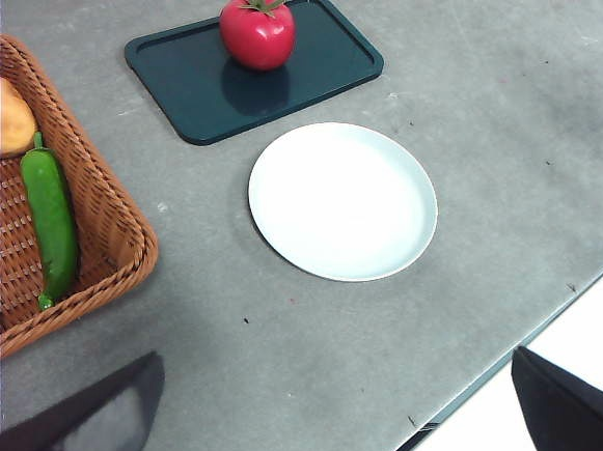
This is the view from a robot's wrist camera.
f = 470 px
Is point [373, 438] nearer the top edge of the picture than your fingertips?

no

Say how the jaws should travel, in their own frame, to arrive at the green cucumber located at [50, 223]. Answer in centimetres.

22.8 centimetres to the left, 4.0 centimetres down and 25.0 centimetres forward

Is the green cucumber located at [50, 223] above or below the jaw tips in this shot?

above

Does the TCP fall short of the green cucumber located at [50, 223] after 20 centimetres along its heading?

yes

